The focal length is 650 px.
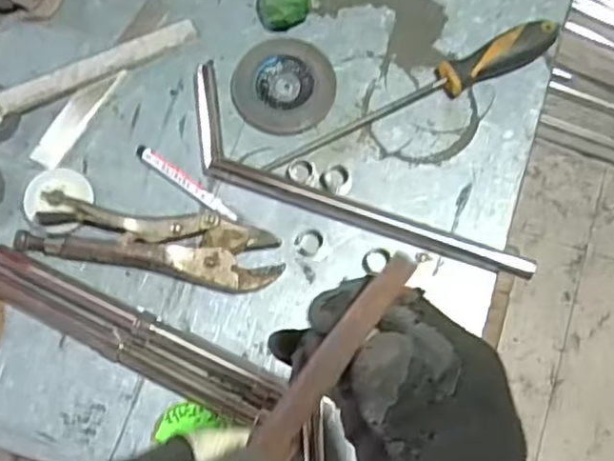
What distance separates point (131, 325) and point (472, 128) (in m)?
0.357

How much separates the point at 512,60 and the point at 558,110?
1.131 meters

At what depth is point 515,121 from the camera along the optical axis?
2.044 feet

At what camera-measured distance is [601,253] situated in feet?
4.917

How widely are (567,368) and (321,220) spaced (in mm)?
1053

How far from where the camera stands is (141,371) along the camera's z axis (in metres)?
0.546

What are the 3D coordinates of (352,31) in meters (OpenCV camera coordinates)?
(0.045, -0.190, 0.656)

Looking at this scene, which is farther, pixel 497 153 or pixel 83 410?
pixel 497 153

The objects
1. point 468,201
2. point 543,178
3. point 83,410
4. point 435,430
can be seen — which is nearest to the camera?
point 435,430

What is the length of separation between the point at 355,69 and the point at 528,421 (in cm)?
105.0

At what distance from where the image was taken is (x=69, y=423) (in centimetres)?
54.2

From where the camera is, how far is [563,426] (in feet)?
4.557

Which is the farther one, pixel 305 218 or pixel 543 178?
pixel 543 178

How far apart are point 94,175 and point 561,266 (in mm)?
1205

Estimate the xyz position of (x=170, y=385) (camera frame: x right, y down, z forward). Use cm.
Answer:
(-11.5, 13.2, 54.8)

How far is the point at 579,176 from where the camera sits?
156.2cm

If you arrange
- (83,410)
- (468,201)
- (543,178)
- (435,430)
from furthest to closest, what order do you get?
(543,178) → (468,201) → (83,410) → (435,430)

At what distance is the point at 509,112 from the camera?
0.627 m

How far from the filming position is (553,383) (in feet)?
4.621

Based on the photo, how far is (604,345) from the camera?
4.728 feet

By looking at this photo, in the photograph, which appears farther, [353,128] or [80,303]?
[353,128]

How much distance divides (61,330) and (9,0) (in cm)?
32.6

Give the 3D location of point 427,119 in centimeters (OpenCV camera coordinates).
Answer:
(11.5, -10.3, 62.6)
